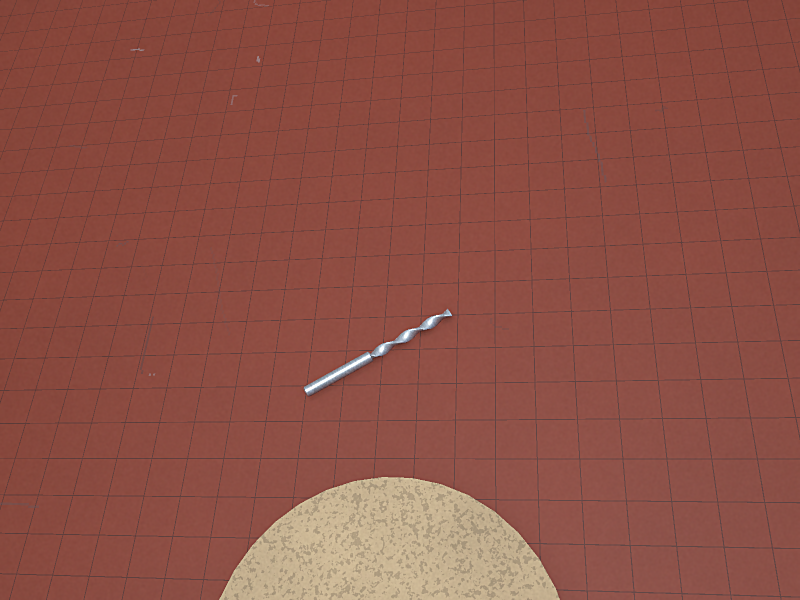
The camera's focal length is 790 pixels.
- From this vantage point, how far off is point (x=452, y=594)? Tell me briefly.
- Relative to the camera, point (x=452, y=594) sits at a depth of 8.2 inches.
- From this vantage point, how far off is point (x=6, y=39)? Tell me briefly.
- Relative to the camera, point (x=6, y=39) sits at a depth of 14.3 inches.
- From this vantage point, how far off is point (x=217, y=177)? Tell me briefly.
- Relative to the camera, point (x=217, y=177) sits at a depth of 11.8 inches.
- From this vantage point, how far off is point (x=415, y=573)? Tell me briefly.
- Relative to the camera, point (x=415, y=573) sits at a depth of 8.4 inches.
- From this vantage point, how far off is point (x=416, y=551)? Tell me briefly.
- Relative to the camera, point (x=416, y=551) sits at a depth of 8.5 inches.
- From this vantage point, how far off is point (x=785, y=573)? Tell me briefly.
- Relative to the camera, point (x=785, y=573) sits at a depth of 7.9 inches.
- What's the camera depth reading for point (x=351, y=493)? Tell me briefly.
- Along the camera's viewing axis, point (x=351, y=493) is 8.9 inches out.
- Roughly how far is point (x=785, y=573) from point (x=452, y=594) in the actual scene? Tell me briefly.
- The Euclidean distance from point (x=785, y=573) to point (x=452, y=594) measures 3.4 inches.
